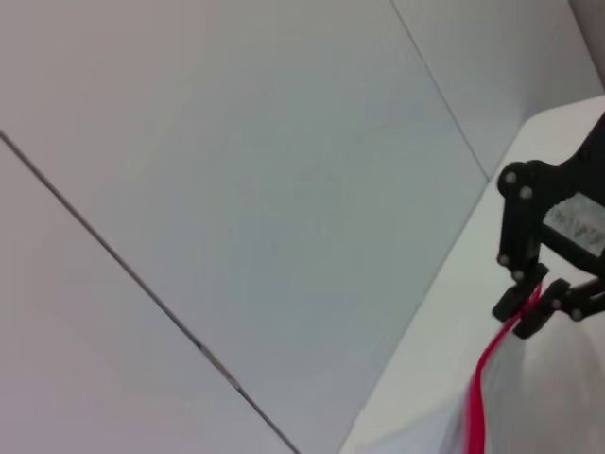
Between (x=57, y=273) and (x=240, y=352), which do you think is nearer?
(x=57, y=273)

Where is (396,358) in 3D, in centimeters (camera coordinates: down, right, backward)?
(11.7, 9.1, -52.1)

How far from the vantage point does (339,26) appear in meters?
0.50

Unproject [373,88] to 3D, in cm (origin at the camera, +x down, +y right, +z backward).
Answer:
(-12.9, 7.1, -52.7)

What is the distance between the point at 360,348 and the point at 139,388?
0.20 metres

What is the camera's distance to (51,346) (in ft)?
1.13

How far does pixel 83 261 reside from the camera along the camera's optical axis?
358mm

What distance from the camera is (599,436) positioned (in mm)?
359

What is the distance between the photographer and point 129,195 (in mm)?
379

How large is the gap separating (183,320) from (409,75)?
32.5 cm

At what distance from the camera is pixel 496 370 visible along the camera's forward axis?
447mm

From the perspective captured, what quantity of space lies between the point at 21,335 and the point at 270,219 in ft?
0.63

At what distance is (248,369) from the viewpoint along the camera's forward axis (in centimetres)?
42.9

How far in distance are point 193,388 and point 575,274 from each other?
319 mm

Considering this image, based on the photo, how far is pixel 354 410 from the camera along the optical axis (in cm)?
49.2

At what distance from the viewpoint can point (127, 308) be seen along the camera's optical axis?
0.37 meters

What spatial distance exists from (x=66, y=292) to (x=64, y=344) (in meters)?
0.03

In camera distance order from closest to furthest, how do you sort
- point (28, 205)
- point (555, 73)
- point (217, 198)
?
point (28, 205), point (217, 198), point (555, 73)

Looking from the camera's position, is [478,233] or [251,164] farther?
[478,233]

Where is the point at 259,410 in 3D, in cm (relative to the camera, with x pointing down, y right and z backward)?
(13.5, -2.7, -43.2)

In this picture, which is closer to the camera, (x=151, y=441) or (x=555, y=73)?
(x=151, y=441)

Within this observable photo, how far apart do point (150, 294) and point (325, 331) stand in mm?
159

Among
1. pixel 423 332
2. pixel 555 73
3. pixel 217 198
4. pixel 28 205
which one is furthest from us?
pixel 555 73
